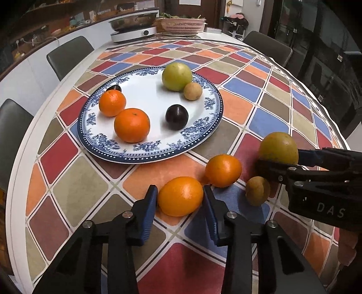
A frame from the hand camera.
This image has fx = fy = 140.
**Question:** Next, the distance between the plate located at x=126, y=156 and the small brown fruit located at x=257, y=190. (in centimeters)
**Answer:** 13.0 centimeters

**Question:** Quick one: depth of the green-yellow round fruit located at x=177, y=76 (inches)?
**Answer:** 7.3 inches

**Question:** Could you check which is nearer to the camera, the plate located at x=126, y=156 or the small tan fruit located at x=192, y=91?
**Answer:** the plate

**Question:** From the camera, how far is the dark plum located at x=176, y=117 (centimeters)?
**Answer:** 15.2 centimeters

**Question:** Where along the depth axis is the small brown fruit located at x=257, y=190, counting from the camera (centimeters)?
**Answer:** 10.8 centimeters

